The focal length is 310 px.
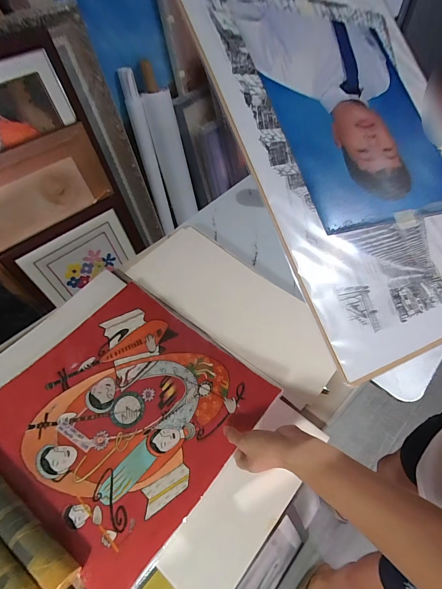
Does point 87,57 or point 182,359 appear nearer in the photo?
point 182,359

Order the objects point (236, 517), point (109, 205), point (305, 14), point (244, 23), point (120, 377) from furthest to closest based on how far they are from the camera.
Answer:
1. point (109, 205)
2. point (120, 377)
3. point (236, 517)
4. point (305, 14)
5. point (244, 23)

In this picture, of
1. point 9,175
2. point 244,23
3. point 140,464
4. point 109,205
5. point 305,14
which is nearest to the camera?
point 244,23

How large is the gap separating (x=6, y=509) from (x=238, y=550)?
34.5cm

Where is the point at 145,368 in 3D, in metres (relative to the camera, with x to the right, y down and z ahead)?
(-0.143, 0.151, 0.595)

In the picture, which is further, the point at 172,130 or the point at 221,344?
the point at 172,130

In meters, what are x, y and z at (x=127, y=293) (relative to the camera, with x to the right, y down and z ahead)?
(-0.198, 0.009, 0.692)

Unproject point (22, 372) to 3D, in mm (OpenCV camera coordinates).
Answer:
(-377, 159, 612)

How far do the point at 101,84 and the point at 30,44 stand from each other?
19.7 centimetres

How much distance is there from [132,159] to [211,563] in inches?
52.37

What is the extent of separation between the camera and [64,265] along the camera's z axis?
4.135ft

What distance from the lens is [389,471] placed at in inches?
25.42

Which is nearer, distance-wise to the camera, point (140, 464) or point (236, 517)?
point (236, 517)

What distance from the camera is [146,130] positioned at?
1342 millimetres

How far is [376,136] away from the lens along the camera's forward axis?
0.327 m

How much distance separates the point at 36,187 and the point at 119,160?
320 mm

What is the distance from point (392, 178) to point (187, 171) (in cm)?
130.3

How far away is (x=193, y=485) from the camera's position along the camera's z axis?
44.3 centimetres

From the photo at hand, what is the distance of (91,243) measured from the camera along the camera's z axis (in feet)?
4.230

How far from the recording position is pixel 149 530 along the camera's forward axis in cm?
42.4

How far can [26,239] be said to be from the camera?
114.8cm

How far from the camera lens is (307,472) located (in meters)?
0.332

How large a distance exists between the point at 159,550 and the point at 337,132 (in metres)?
0.568
